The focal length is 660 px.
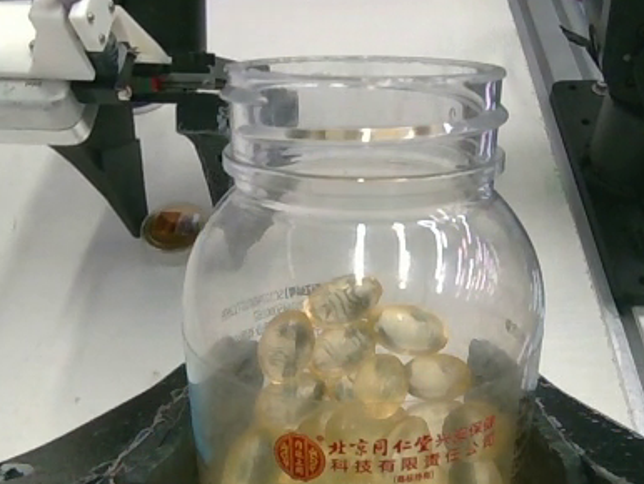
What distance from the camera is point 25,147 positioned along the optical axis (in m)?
0.471

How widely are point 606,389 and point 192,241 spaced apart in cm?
24.0

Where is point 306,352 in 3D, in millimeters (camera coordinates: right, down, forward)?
(-2, 12, 73)

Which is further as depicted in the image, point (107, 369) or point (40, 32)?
point (107, 369)

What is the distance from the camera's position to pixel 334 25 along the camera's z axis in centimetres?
55.3

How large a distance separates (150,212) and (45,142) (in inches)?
5.75

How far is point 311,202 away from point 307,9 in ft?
1.766

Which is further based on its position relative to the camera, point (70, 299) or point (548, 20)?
point (548, 20)

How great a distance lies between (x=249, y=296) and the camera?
7.7 cm

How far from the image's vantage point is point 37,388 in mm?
337

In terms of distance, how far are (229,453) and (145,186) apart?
1.223 feet

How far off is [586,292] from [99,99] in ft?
0.857

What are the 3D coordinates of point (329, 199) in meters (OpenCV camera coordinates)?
(0.001, -0.005, 0.072)

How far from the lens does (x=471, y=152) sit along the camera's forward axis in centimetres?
7.3

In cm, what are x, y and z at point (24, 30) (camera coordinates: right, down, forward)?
(-10.3, -7.3, 23.7)

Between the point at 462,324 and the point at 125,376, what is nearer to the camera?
the point at 462,324

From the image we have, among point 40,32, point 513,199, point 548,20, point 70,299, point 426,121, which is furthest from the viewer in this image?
point 548,20

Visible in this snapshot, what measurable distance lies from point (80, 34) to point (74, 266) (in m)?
0.192

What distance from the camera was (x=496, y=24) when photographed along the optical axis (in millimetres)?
539

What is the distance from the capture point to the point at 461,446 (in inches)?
3.03

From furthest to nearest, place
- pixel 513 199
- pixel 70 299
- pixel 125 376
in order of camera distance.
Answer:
pixel 513 199 → pixel 70 299 → pixel 125 376

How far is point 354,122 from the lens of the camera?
0.068 m

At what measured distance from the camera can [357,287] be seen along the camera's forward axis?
0.238 ft
